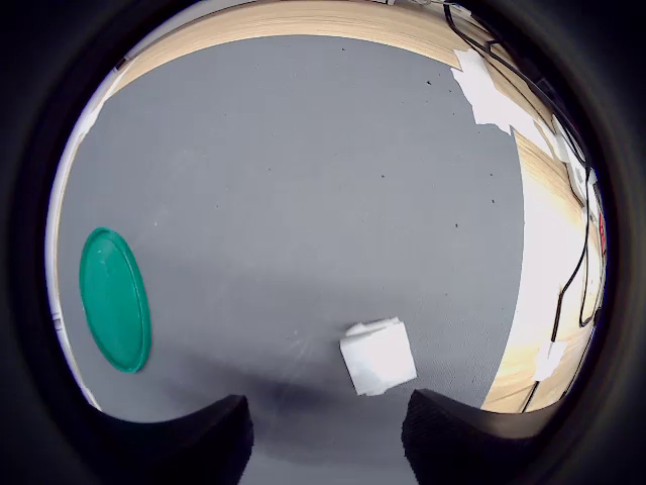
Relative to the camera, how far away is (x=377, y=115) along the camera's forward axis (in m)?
0.109

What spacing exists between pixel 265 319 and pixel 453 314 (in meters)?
0.077

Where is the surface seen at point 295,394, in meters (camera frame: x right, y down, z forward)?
(-0.013, 0.060, 0.105)

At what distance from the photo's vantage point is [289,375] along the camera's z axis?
105 millimetres

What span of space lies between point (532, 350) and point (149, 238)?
21.7 cm

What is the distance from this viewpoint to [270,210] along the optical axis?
0.108 metres

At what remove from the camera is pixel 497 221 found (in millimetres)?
108

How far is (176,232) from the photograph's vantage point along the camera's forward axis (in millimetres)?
108

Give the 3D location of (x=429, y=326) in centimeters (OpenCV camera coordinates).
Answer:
(4.2, 3.1, 10.6)

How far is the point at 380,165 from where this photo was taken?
0.356ft

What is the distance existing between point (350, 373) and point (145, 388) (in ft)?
0.398

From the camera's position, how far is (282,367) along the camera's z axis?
0.346 ft

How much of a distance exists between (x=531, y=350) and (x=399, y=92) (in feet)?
0.529

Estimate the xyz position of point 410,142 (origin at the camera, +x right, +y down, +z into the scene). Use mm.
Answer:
(36, -46, 109)

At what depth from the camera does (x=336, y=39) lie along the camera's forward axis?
0.111m

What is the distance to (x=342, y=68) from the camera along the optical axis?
4.35 inches

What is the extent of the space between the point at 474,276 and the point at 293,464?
13.3 cm

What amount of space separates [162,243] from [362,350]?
0.096 meters
